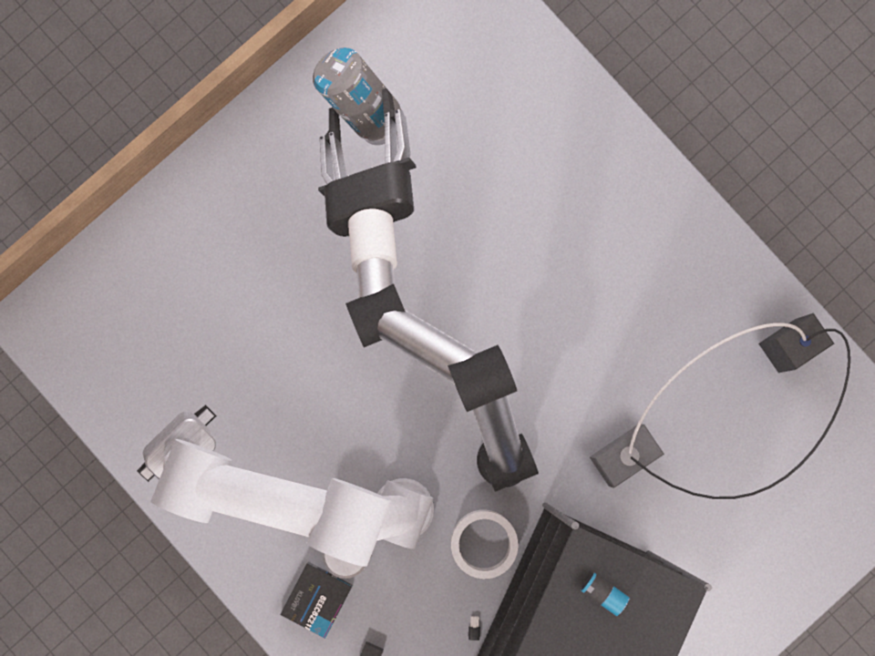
[request] Please verify whether the lens is less than 70 cm from the battery at (605,594).
[reply] No
[request] Please verify whether the lens is less than 500 cm from the box at (316,599).
[reply] Yes
[request] Please verify whether the lens is less than 320 cm from the jar at (353,92).
[reply] Yes
